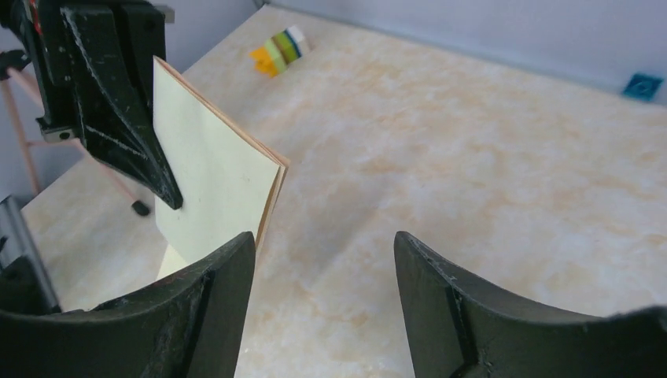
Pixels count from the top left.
(1) the point at column 315, row 306 or the point at column 50, row 55 nearer to camera
Answer in a sentence.
Solution: Looking at the point at column 315, row 306 and the point at column 50, row 55, the camera sits closer to the point at column 50, row 55.
(2) Kindly provide the distance between the point at column 126, row 103 and the point at column 484, row 216. Reply in plain English.
Solution: Straight-line distance, the point at column 126, row 103 to the point at column 484, row 216: 370 mm.
(3) What's farther from the viewpoint: the point at column 484, row 216 or the point at column 577, row 50? Answer in a sentence.
Solution: As for the point at column 484, row 216 and the point at column 577, row 50, the farther away is the point at column 577, row 50.
